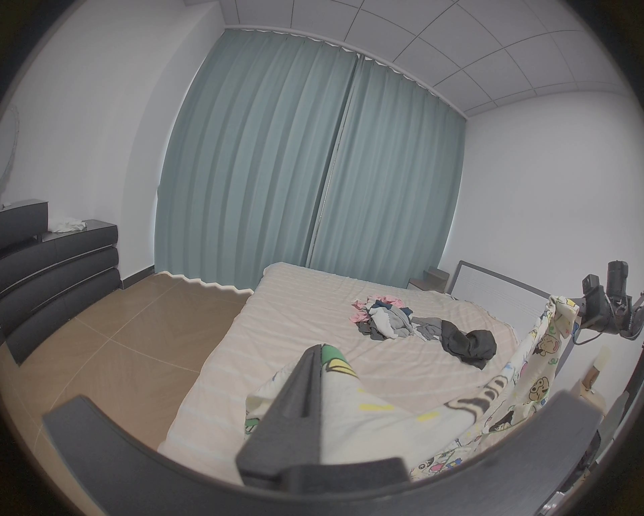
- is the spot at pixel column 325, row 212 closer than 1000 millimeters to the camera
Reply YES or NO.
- NO.
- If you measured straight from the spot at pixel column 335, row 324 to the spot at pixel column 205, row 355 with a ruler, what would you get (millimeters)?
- ~793 millimeters.
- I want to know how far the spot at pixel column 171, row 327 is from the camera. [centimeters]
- ~90.2 centimeters.
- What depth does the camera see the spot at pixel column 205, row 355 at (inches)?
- ~32.5 inches.
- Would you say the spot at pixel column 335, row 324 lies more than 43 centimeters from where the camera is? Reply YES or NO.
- YES.
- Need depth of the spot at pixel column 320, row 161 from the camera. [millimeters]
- ~1482 millimeters.
